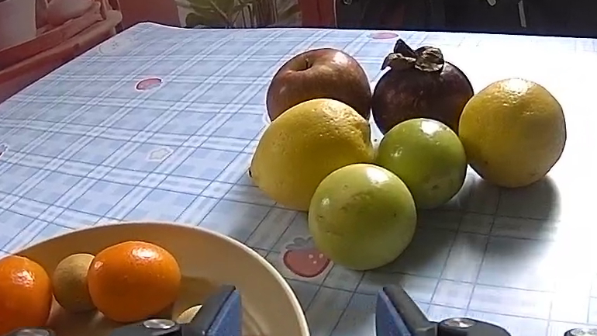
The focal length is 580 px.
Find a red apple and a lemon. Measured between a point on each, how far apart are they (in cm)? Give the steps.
Red apple: at (321, 82), depth ≈ 32.8 cm
Lemon: at (313, 148), depth ≈ 27.9 cm
Offset across the image ≈ 3.9 cm
Depth offset = 32.8 - 27.9 = 4.9 cm
Straight-line distance = sqrt(offset across the image^2 + depth offset^2) = sqrt(3.9^2 + 4.9^2) = 6.3 cm
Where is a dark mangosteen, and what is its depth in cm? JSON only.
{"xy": [422, 94], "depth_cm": 31.3}
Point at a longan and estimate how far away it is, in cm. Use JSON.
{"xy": [74, 282], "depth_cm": 24.7}
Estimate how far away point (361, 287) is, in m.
0.25
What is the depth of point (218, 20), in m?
1.13
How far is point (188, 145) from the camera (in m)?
0.40
